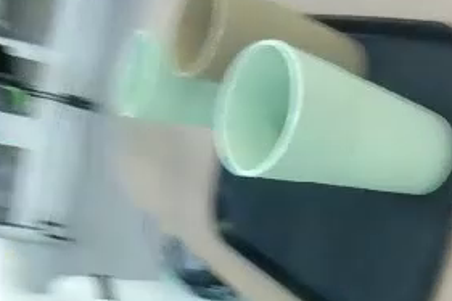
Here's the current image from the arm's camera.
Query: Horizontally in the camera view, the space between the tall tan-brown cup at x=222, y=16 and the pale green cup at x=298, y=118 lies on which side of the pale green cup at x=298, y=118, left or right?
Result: left
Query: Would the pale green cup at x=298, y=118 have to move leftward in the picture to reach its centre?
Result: yes
